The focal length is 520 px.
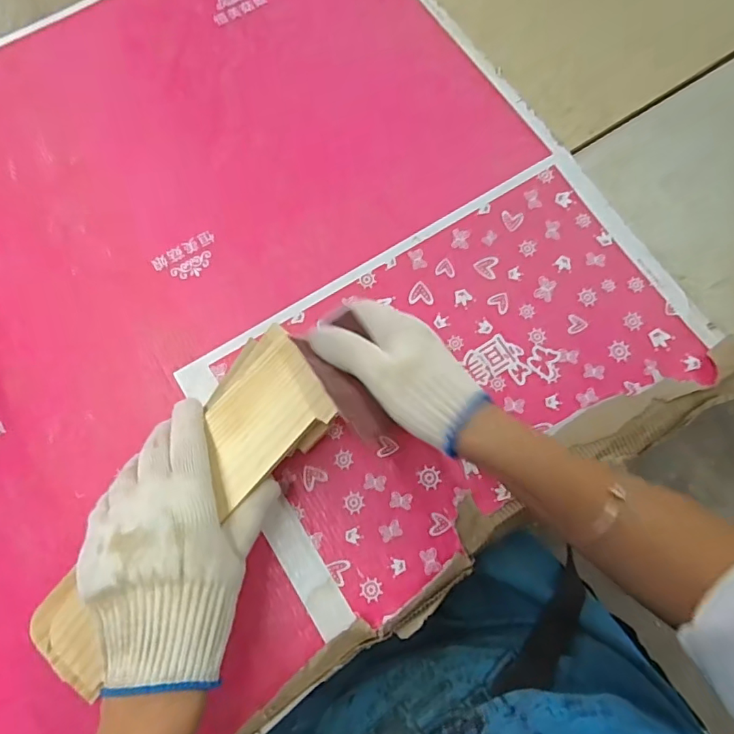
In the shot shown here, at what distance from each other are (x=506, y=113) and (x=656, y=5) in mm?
177

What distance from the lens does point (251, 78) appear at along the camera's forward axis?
501mm

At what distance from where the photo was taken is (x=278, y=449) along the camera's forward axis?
35.4 centimetres

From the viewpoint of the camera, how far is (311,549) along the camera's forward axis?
388 mm

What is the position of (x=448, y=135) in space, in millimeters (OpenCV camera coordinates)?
(76, -217, 491)

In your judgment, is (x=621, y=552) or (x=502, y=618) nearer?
(x=621, y=552)

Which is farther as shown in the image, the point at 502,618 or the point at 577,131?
the point at 577,131

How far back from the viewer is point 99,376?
0.418 m

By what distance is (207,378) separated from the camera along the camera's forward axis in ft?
1.385

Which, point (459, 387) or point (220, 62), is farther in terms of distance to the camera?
point (220, 62)

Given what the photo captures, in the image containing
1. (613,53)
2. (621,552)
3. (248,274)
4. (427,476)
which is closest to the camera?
(621,552)

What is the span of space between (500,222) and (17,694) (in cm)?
52.7

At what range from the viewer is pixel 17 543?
0.382 metres

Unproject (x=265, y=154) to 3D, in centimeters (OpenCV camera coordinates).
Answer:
(-9.4, -19.6, 48.1)

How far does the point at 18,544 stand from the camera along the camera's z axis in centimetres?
38.2

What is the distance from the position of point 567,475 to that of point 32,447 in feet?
1.305

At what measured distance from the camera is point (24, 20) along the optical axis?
0.519 m

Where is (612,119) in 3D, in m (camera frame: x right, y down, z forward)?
(0.232, -0.233, 0.495)

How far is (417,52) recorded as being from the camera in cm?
50.7

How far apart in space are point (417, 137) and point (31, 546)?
1.551ft

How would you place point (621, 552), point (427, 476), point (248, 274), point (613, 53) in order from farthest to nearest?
point (613, 53), point (248, 274), point (427, 476), point (621, 552)

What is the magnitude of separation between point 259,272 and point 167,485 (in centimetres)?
21.0

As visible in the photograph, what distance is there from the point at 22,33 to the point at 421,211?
43.5cm
